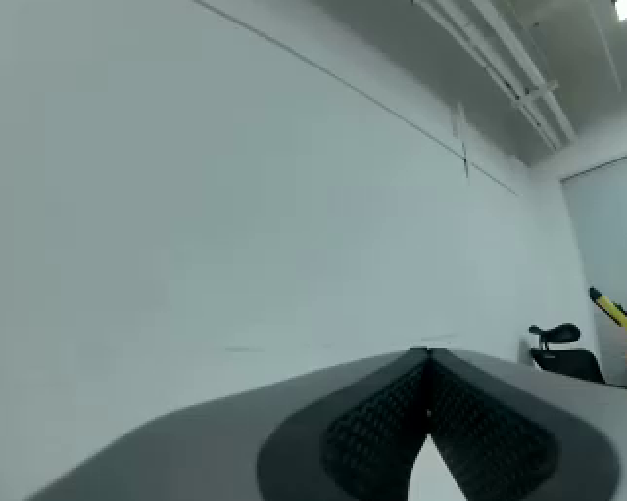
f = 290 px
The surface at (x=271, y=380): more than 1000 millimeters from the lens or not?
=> No.
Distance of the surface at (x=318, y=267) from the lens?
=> About 946 millimeters.
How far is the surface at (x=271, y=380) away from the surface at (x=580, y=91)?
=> About 3348 millimeters.
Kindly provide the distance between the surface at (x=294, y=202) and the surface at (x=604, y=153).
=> About 2665 millimeters.
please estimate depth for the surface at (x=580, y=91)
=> About 1783 millimeters.
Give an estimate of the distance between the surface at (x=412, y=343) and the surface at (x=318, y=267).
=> About 471 millimeters.
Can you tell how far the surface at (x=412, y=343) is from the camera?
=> About 1057 millimeters.
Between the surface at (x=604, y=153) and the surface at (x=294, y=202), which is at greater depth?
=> The surface at (x=604, y=153).
